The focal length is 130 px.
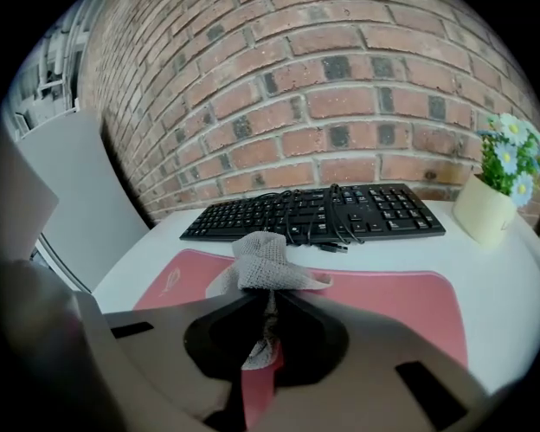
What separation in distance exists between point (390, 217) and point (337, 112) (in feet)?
0.593

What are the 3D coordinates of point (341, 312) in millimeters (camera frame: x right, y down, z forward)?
(39, 53, 55)

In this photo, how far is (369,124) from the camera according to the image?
158 mm

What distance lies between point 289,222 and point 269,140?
166mm

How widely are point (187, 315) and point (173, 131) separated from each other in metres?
0.430

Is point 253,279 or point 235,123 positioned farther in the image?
point 235,123

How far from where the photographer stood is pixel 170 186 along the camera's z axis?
1.368 ft

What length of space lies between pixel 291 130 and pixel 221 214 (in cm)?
21.1

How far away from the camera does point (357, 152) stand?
0.191 metres

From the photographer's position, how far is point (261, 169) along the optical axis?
27.4 cm

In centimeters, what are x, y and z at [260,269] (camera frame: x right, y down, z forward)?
(-0.8, 4.3, 9.8)

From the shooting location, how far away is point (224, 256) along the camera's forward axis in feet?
0.598

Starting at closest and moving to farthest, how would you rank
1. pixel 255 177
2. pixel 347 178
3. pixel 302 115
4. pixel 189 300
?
pixel 189 300 < pixel 302 115 < pixel 347 178 < pixel 255 177

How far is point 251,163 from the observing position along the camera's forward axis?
0.273 meters

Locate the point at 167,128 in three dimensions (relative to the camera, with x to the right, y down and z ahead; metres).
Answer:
(-0.291, -0.251, 0.278)

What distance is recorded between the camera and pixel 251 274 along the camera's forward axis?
0.097 metres

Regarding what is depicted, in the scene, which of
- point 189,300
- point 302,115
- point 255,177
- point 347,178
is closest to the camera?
point 189,300

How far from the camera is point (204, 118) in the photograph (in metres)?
0.239

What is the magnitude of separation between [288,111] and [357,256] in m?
0.246

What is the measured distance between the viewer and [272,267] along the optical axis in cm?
9.8

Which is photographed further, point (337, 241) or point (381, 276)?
point (337, 241)

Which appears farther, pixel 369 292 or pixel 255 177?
pixel 255 177

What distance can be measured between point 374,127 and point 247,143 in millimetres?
235
